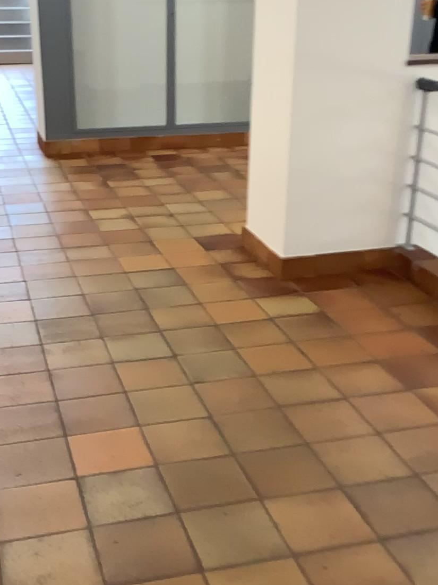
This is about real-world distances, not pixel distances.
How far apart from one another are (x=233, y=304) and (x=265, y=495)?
1.46 metres

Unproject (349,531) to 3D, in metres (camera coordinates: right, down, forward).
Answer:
(0.36, 0.66, 2.36)

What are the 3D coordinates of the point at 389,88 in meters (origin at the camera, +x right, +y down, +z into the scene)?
(0.80, -0.96, 4.03)

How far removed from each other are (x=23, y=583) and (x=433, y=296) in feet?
8.06

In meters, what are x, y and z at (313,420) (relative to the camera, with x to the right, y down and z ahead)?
(0.32, 0.44, 2.92)

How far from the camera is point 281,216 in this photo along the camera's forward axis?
4164 millimetres

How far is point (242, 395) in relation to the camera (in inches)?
121

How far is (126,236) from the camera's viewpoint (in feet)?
15.4

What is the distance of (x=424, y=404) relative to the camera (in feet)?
10.0

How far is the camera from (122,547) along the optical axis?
89.2 inches

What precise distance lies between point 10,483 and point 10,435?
0.91 feet

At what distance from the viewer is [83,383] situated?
3118 mm

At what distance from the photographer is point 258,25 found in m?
4.15

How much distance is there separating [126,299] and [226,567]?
6.11 feet

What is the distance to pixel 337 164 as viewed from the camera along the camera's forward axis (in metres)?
4.08

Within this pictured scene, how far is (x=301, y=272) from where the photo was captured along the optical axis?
4201mm
